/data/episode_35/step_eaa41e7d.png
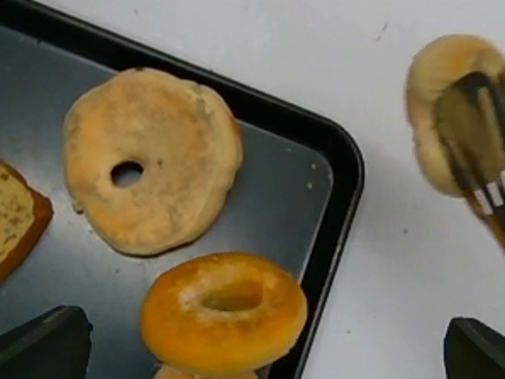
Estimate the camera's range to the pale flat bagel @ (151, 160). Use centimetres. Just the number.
39.9
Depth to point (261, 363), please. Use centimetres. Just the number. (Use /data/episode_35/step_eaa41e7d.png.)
36.4
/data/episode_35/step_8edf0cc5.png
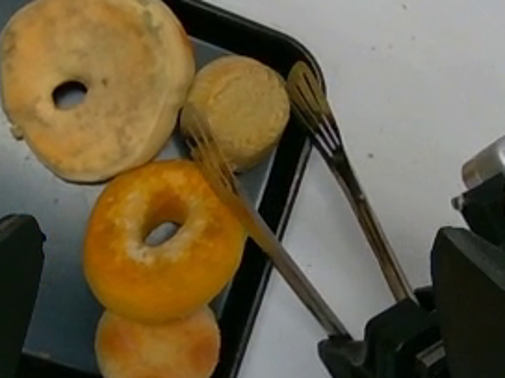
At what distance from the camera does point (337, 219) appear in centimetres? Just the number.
45.3
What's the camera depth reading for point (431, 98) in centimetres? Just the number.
47.2
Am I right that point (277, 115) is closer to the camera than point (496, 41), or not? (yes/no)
yes
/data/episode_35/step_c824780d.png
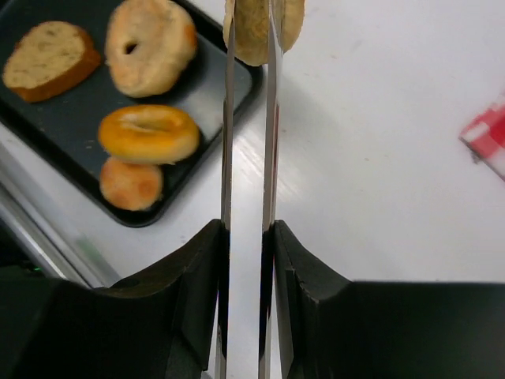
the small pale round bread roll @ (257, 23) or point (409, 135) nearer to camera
small pale round bread roll @ (257, 23)
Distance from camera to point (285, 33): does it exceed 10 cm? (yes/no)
yes
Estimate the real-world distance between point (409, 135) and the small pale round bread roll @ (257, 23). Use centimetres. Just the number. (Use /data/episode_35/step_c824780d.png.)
24.8
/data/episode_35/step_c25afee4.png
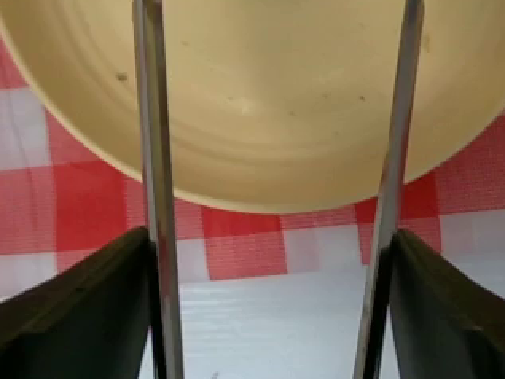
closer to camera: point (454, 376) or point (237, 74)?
point (454, 376)
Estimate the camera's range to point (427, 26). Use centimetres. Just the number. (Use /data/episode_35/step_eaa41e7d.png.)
48.4
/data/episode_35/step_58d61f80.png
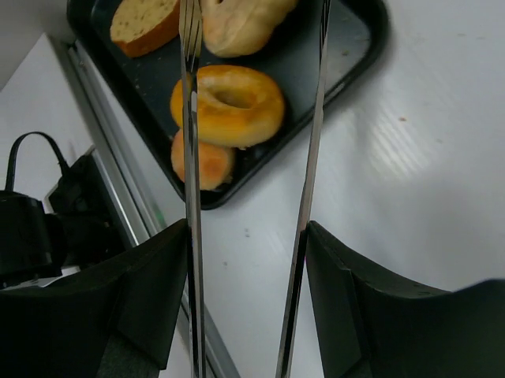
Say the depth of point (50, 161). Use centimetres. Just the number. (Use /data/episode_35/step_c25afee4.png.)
24.3
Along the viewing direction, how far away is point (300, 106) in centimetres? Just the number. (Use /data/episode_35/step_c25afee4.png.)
22.3
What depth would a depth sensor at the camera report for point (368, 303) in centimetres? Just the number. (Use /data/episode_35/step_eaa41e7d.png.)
44.0
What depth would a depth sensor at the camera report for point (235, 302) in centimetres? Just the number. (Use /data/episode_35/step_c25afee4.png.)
24.7
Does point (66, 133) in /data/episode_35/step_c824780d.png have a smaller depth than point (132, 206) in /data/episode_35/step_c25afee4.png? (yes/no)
no
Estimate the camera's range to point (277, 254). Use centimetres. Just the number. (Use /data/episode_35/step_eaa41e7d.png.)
43.7
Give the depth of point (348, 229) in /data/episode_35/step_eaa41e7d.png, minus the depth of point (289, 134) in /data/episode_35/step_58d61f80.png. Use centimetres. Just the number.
17.2
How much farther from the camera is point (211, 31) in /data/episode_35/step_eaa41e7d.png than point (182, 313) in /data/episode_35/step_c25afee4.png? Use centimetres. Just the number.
20.9
